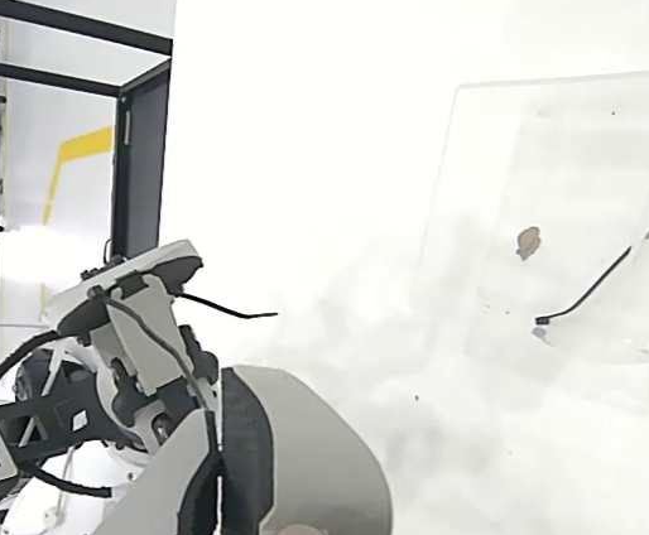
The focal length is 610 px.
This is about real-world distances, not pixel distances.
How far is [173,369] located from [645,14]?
22.8 centimetres

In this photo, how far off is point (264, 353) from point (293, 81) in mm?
196

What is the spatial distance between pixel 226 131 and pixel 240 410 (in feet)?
1.444

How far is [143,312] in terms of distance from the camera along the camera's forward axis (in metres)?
0.210

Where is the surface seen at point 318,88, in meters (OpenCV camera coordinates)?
(-0.005, -0.114, 0.426)

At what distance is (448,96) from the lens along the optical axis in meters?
0.336

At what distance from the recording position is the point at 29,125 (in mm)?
3626

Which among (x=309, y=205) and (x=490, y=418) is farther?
(x=309, y=205)

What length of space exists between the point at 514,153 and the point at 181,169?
1.164 ft

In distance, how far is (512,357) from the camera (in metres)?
0.291

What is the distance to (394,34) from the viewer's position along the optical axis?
37.1 centimetres

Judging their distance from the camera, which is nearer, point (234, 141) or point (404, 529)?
point (404, 529)

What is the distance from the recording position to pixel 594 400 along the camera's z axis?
0.258 m

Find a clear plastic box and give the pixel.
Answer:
(587,141)

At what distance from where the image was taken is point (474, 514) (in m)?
0.296

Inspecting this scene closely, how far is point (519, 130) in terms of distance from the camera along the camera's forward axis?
0.300m

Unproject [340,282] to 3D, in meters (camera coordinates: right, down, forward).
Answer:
(0.009, 0.013, 0.393)

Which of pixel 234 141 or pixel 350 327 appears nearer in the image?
pixel 350 327
